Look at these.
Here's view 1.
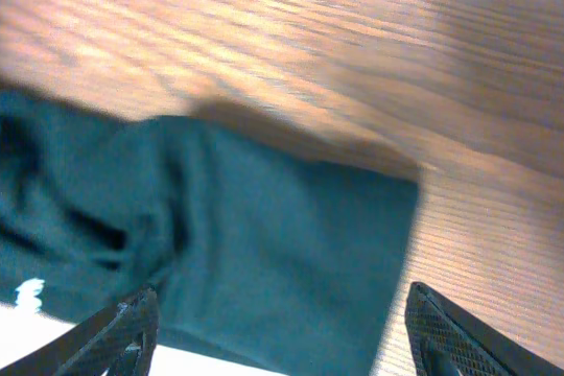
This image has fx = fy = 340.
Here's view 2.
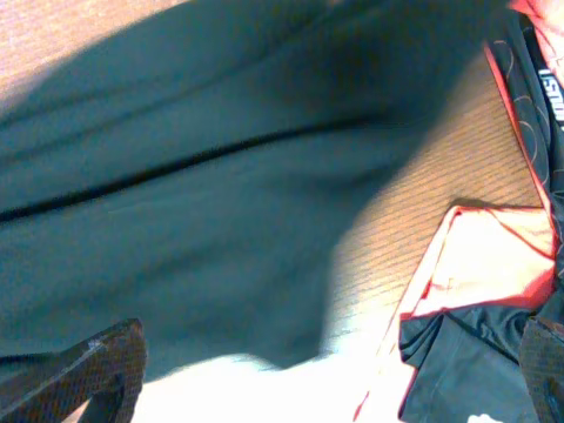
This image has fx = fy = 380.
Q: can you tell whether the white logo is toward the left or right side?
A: right
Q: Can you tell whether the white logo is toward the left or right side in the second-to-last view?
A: left
